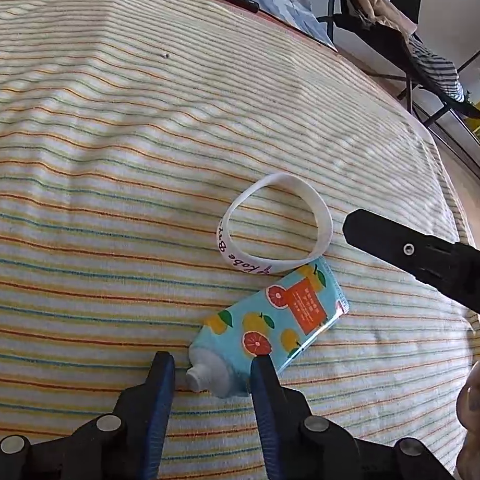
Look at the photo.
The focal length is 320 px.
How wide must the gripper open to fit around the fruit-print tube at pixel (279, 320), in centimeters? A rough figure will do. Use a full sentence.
To grasp the fruit-print tube at pixel (279, 320), the gripper must open about 3 cm.
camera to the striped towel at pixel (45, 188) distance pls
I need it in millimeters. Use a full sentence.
The striped towel at pixel (45, 188) lies at roughly 121 mm from the camera.
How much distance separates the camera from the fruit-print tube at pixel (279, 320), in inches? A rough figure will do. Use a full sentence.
The camera sees the fruit-print tube at pixel (279, 320) at a depth of 6 in.
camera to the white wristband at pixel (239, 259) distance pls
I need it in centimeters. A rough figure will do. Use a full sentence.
From where the picture was taken, the white wristband at pixel (239, 259) is about 14 cm away.
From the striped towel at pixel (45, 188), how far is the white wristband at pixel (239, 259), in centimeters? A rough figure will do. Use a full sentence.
The real-world distance between the striped towel at pixel (45, 188) and the white wristband at pixel (239, 259) is approximately 9 cm.
